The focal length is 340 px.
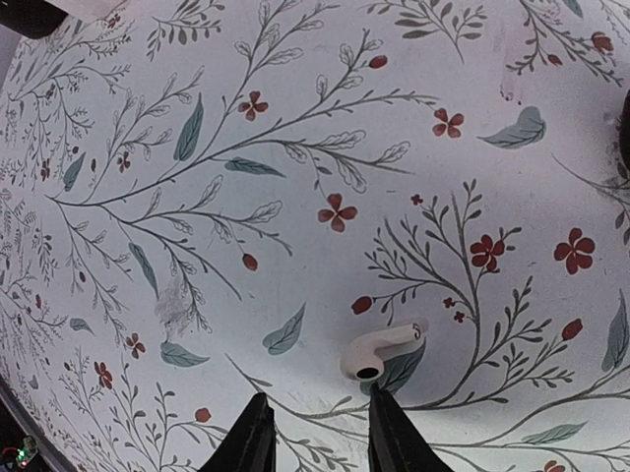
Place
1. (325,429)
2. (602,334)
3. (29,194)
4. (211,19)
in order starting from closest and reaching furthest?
1. (602,334)
2. (325,429)
3. (211,19)
4. (29,194)

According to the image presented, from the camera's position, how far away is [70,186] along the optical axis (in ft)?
0.614

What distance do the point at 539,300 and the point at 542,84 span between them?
0.083 meters

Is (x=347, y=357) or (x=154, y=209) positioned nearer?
(x=347, y=357)

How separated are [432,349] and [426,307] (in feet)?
0.054

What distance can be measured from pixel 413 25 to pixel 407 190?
73mm

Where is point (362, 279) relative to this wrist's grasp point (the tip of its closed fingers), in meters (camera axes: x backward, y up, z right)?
(-0.030, 0.035, 0.016)

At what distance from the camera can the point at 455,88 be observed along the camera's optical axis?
0.114m

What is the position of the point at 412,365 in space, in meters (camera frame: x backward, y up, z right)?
(-0.116, -0.049, 0.036)

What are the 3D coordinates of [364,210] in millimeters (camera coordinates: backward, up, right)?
(-124, 9, 18)

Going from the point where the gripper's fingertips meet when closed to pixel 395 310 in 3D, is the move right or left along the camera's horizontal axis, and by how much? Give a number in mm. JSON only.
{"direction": "right", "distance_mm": 28}

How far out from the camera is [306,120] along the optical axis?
13.3 centimetres

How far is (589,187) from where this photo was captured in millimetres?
96

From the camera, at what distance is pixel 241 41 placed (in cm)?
14.5

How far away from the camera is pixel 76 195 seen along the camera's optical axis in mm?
184

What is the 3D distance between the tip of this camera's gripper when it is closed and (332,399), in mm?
36

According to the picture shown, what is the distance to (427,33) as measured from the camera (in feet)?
0.385

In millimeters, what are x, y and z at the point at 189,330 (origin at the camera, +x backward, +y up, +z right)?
(-148, -46, -60)

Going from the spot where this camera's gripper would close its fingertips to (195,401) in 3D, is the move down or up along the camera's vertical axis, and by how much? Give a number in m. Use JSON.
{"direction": "down", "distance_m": 0.032}

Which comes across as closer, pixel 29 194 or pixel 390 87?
pixel 390 87

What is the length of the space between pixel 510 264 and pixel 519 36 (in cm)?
9.3

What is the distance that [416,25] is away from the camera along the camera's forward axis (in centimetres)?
11.9

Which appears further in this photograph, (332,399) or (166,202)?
(166,202)

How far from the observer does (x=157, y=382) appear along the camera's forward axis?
15.5cm

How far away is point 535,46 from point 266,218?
0.135m

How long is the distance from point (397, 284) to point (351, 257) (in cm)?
2.0

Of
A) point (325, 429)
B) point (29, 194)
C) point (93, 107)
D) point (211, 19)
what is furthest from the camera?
point (29, 194)
